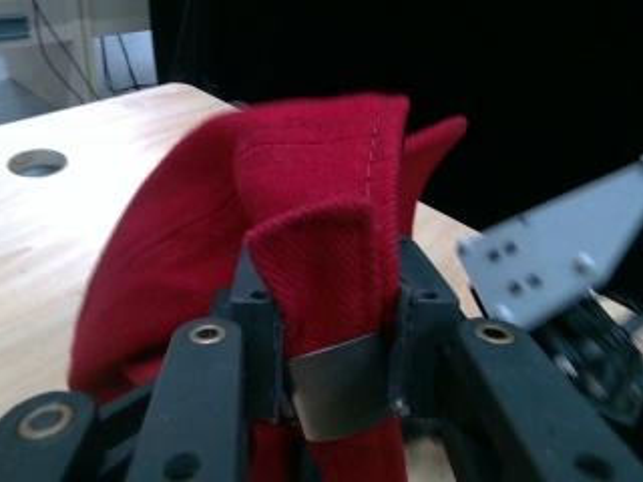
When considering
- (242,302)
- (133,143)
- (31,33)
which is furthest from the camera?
(31,33)

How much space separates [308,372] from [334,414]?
1.1cm

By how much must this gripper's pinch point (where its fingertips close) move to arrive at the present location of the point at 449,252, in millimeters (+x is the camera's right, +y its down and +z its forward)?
(116, 3, 296)

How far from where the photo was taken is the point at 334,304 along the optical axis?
0.280 feet

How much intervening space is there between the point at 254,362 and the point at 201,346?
0.050ft

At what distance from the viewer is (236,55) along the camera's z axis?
111.1cm

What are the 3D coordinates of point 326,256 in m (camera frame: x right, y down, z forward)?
(0.001, 0.003, 0.083)

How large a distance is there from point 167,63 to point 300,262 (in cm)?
139.4

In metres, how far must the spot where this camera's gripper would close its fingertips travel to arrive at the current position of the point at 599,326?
0.134

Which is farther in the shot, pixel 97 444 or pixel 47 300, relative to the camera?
pixel 47 300

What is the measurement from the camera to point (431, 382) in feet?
0.281

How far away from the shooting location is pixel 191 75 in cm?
122.3

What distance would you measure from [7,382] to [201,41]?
1.136 meters

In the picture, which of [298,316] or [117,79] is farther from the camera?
[117,79]

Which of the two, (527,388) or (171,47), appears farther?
(171,47)

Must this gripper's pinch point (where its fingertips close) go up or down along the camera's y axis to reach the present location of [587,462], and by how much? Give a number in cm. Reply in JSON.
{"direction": "down", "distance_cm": 1.8}

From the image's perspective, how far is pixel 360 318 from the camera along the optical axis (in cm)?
8.6

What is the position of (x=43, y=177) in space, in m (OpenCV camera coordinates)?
(-0.247, -0.056, 0.365)

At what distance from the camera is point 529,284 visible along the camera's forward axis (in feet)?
0.612

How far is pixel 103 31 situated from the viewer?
1.305 metres

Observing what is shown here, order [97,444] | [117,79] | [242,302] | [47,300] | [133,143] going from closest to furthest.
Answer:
1. [97,444]
2. [242,302]
3. [47,300]
4. [133,143]
5. [117,79]

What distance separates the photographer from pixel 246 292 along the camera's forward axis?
83 mm

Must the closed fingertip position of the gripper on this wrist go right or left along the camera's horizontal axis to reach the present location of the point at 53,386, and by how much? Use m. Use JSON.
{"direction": "left", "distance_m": 0.149}

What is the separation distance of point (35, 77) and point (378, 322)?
1.937 m

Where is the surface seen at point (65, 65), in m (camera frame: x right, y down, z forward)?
(-0.856, -0.589, 1.378)

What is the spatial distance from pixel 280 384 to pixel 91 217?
315 millimetres

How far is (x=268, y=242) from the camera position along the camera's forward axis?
0.266 feet
